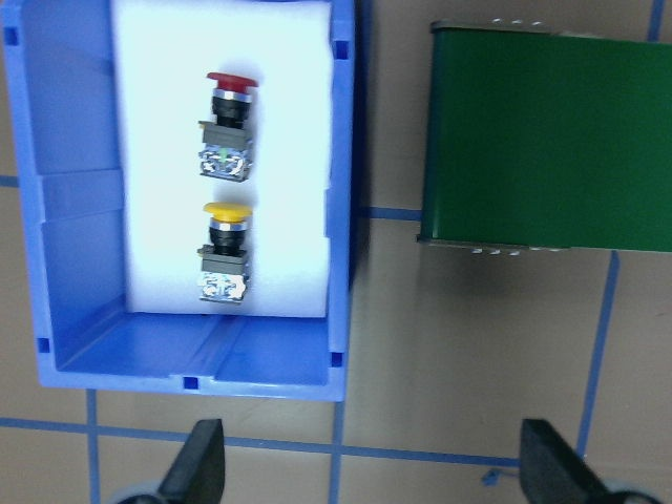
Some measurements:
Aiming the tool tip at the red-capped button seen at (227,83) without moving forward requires 9.8 centimeters left and 16.2 centimeters up.
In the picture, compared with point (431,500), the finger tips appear higher.
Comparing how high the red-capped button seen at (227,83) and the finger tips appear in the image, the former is higher.
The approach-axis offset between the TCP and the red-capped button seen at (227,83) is 22.6 centimeters.
